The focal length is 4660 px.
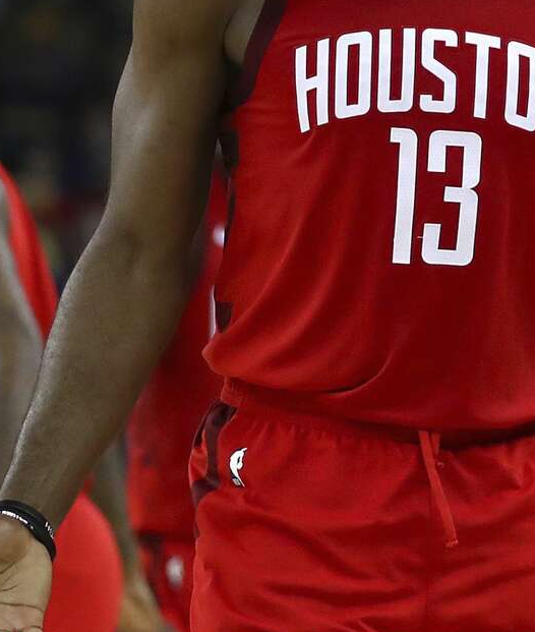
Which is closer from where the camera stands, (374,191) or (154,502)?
(374,191)

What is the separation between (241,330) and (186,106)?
0.35m

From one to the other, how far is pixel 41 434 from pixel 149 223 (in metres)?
0.39

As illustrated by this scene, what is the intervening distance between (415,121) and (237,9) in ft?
1.18

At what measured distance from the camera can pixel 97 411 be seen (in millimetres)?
6970

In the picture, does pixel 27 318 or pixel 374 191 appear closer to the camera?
pixel 374 191

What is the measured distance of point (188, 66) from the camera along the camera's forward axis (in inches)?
275

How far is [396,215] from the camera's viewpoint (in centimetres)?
679

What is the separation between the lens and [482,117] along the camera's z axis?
268 inches

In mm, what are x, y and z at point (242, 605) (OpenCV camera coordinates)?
(-36, 421, 6800)

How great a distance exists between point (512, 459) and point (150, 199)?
0.68m

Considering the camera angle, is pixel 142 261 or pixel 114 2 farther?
pixel 114 2

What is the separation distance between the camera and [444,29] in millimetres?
6880

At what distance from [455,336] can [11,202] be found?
11.5 ft

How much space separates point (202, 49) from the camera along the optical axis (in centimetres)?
696

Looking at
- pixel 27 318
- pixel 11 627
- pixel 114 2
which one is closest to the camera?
pixel 11 627

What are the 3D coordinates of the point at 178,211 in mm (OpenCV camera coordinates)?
(-136, -160, 7122)

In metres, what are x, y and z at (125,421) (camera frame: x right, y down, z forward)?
(-0.22, 0.16, 7.20)

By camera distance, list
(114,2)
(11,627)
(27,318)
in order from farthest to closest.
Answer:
(114,2) > (27,318) > (11,627)

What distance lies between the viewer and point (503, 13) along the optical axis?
6.95 m

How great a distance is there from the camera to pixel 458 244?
22.4 ft

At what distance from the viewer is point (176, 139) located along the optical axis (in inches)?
276

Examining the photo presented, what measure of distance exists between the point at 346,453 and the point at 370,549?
0.57 feet
